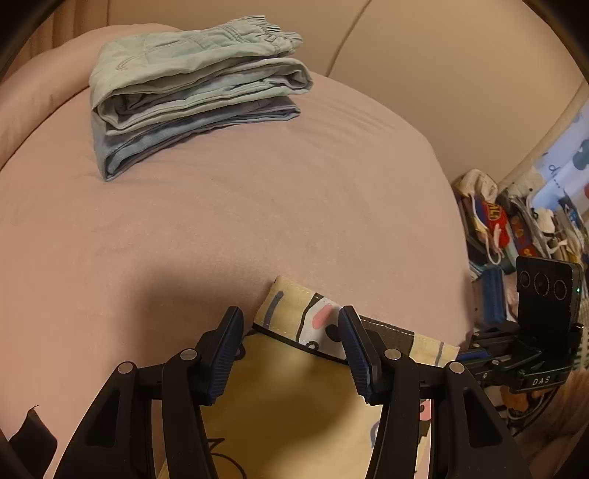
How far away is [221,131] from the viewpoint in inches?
7.90

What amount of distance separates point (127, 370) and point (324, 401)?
10.2 centimetres

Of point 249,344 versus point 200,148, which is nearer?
point 249,344

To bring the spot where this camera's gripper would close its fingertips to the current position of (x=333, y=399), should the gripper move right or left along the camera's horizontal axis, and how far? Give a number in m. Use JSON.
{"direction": "right", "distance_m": 0.023}

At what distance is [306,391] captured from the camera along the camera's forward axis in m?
0.108

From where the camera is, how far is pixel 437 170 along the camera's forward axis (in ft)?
1.025

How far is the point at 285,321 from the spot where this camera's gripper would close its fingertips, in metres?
0.011

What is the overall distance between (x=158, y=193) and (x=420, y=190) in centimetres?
29.2

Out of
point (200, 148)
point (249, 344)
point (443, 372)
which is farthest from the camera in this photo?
point (200, 148)

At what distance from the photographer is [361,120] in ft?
0.973

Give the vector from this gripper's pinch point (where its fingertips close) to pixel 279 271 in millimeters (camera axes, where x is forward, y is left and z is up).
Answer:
(18, 9, 21)

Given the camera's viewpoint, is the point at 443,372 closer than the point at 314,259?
Yes

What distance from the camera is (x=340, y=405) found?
108mm

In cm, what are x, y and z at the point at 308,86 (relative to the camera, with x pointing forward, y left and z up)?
(21.2, -1.7, 19.0)

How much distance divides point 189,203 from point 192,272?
2.14 inches

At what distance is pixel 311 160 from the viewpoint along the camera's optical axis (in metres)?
0.214

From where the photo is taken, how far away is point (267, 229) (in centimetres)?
16.1

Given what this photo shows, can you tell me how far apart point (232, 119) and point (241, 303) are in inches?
7.43

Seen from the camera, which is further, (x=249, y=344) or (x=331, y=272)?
(x=331, y=272)

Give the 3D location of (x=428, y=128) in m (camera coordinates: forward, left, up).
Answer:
(0.642, -0.501, 0.452)

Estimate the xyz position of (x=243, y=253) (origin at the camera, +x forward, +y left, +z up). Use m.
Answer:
(0.147, 0.033, -0.002)

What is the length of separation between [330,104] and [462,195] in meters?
0.771

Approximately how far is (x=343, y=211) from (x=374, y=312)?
0.090 meters

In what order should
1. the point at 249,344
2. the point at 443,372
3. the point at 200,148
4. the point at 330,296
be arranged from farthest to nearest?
the point at 200,148, the point at 330,296, the point at 249,344, the point at 443,372

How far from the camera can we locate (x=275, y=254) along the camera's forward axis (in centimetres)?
15.4

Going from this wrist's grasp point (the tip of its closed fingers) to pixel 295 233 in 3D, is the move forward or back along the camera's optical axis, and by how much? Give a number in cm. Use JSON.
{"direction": "forward", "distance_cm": 3.6}

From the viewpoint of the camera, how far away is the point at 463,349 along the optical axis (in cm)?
16.2
